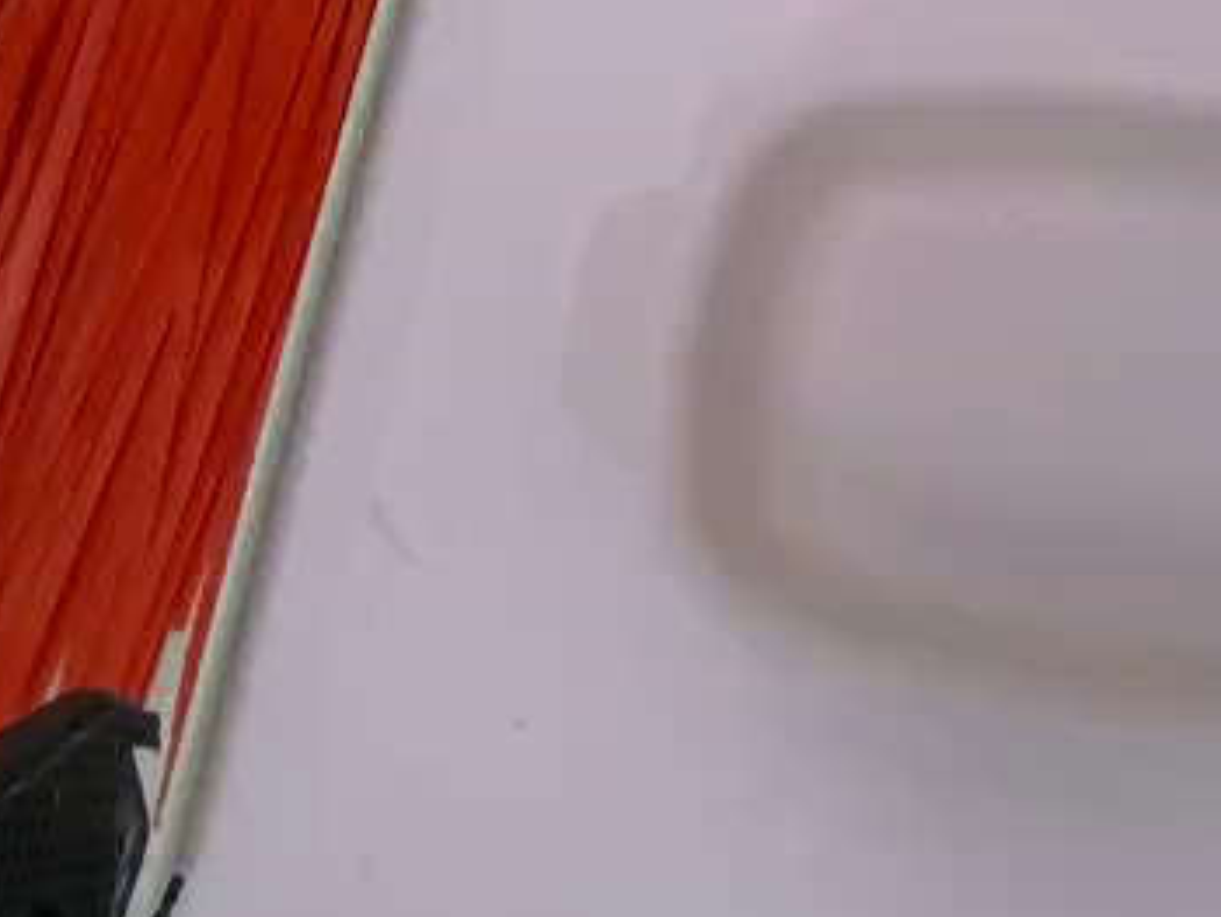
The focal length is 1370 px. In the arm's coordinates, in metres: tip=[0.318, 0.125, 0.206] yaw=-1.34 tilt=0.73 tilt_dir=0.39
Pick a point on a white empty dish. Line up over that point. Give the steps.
White empty dish: at (1118, 399)
Spot straight below the gripper: (944, 666)
Error right in the picture: about 0.043 m
Error up in the picture: about 0.063 m
Picture right, in the arm's axes = (cos(yaw), sin(yaw)) = (cos(-1.34), sin(-1.34)) = (0.229, -0.973)
Picture up, in the arm's axes = (-sin(yaw), cos(yaw)) = (0.973, 0.229)
Move = error right * picture right + error up * picture up = 0.043 * (0.229, -0.973) + 0.063 * (0.973, 0.229) = (0.071, -0.027) m
Target = tip + move = (0.318, 0.125) + (0.071, -0.027) = (0.389, 0.098) m
Distance to move = sqrt(0.071^2 + (-0.027)^2) = 0.076 m
Lined up before the move (within 0.02 m)? 0.076 >= 0.02, so no
